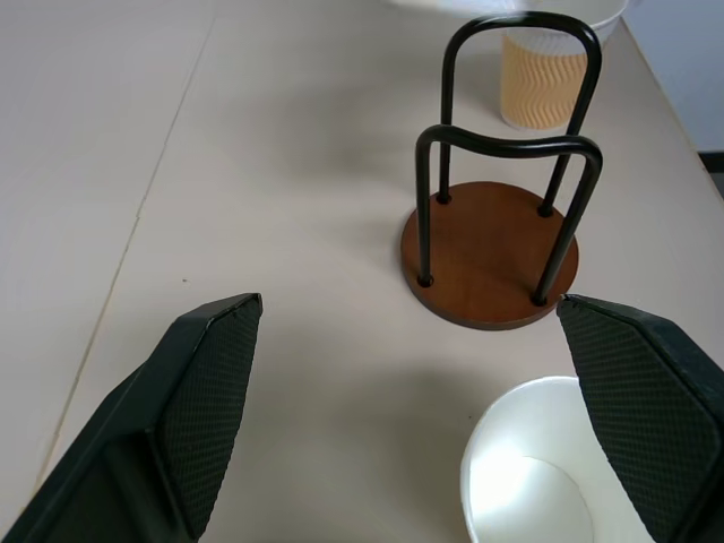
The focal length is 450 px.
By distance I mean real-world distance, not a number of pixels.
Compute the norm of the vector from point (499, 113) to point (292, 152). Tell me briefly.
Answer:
I'd say 0.163 m.
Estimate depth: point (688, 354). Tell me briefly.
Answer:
It's about 0.068 m away.
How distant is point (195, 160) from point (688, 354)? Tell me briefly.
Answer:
About 0.357 m, straight-line.
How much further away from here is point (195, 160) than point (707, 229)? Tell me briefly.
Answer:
That's about 0.082 m.
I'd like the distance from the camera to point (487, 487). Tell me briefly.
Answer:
Somewhere near 0.210 m.
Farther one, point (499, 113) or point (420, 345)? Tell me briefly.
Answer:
The farther one is point (499, 113).
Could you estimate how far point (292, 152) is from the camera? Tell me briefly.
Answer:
The depth is 0.346 m.
